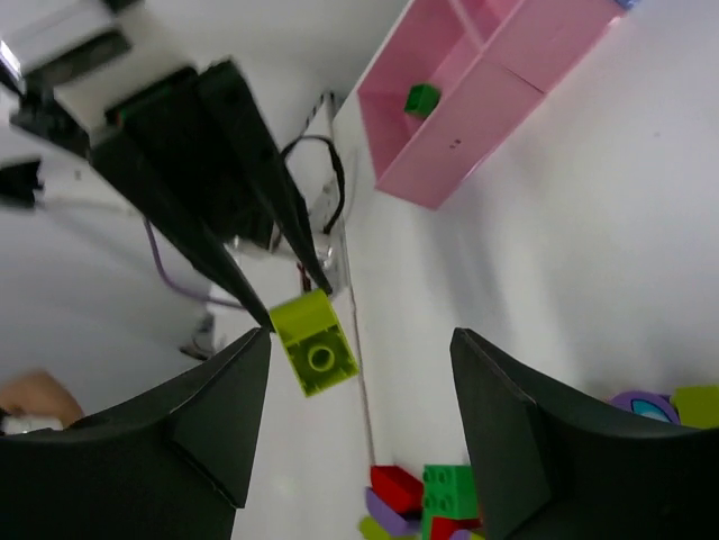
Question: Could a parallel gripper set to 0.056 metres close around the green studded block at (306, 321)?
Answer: yes

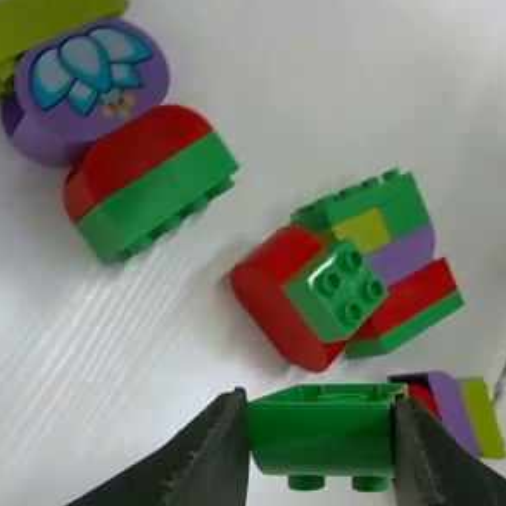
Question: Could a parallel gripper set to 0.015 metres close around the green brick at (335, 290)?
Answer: no

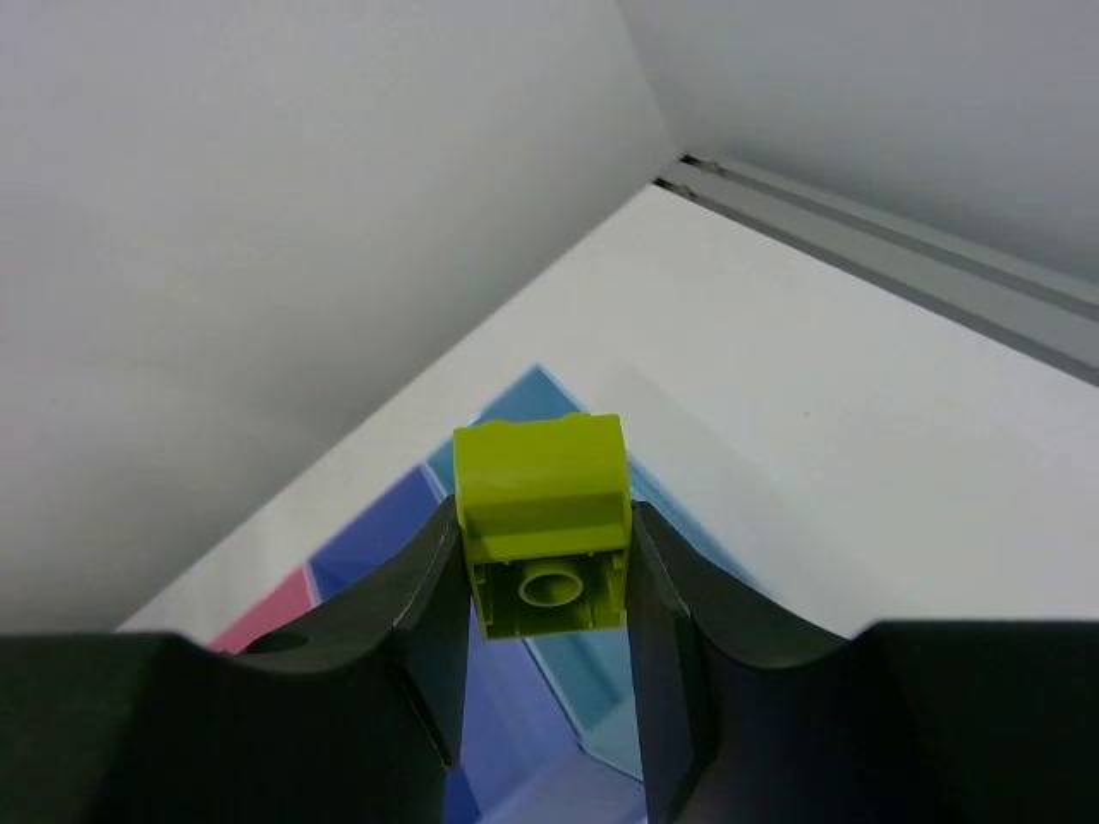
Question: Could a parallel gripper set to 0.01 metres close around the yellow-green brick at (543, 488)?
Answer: no

